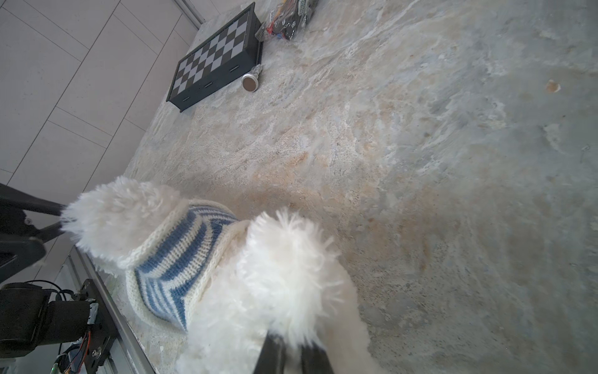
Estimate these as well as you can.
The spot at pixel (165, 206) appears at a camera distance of thirteen centimetres.
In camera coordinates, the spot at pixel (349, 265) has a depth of twenty centimetres.
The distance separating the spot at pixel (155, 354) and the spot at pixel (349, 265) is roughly thirty centimetres.
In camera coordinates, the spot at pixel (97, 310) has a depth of thirty-nine centimetres.
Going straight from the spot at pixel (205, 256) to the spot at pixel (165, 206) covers four centimetres.
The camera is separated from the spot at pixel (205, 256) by fourteen centimetres.
